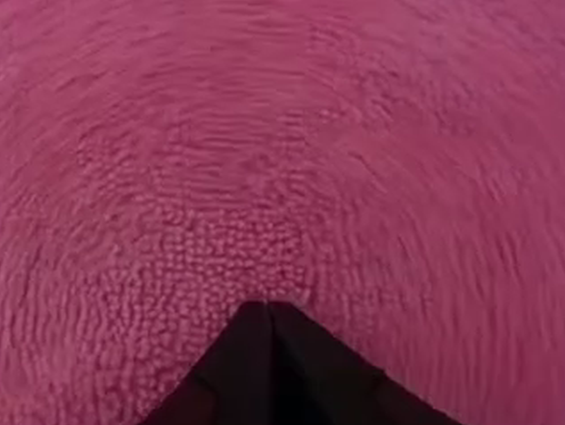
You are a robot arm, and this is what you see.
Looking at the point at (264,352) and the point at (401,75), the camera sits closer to the point at (264,352).
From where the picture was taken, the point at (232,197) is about 11.1 cm away.
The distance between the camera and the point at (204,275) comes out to 10.8 cm.
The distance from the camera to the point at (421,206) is 11.4 cm.
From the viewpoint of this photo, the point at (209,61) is 11.6 cm away.
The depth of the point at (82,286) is 10.5 cm.
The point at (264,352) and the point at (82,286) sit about 4.3 cm from each other.
